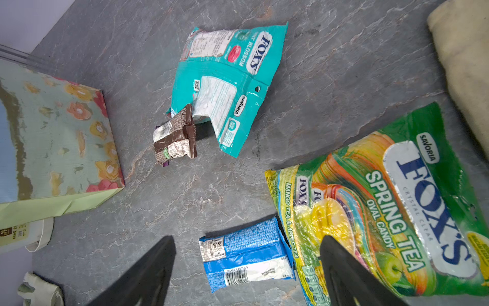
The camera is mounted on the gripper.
If two balls were rolled at equal speed straight from the camera, one to the blue packet @ (248, 255) and one to the green packet @ (386, 194), which object would be hit later, the blue packet @ (248, 255) or the green packet @ (386, 194)?
=> the blue packet
If a scanner bar swept this photo starting at its right side, which would it pass over sooner, the teal packet @ (228, 65) or the green packet @ (386, 194)?
=> the green packet
Going to the green packet @ (386, 194) and then back again, does the gripper move rightward first, in the camera's view?
=> yes
With y measured upward from the image's bottom edge, which of the green packet @ (386, 194) or the teal packet @ (228, 65) comes first when sorting by y ascending?
=> the green packet
